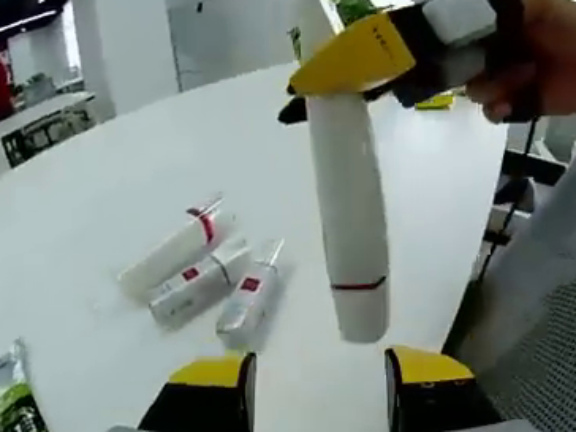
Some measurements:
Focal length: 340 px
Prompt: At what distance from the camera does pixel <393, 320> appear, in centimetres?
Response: ~26.7 centimetres

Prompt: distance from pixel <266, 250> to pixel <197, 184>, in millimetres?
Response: ~252 millimetres

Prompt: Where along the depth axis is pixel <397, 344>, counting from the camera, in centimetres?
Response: ~24.6 centimetres

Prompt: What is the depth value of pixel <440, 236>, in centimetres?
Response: ~35.2 centimetres

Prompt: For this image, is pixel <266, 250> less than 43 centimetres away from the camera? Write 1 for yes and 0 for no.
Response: 1

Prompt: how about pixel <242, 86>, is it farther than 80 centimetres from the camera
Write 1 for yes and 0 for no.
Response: 1

